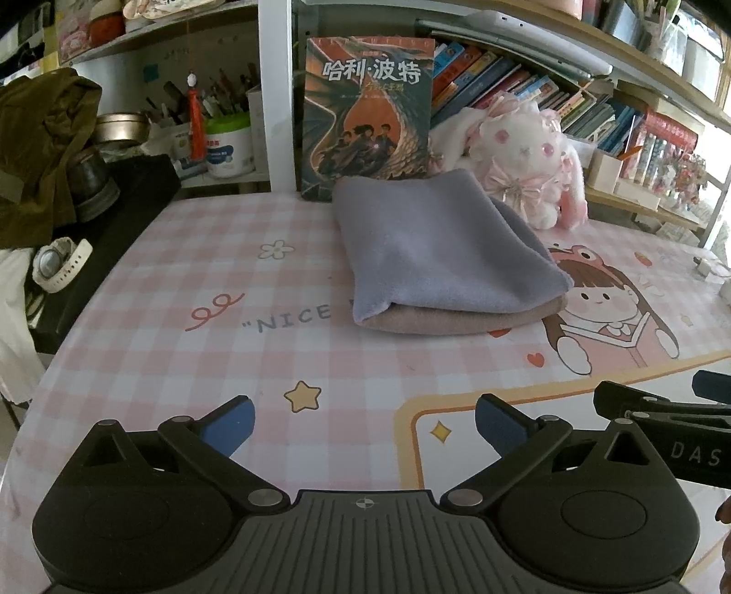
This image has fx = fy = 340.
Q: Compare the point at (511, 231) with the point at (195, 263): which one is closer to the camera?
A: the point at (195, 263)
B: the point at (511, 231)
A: B
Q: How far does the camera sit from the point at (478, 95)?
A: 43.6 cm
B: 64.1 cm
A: A
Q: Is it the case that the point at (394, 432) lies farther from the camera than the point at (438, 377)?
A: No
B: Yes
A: A
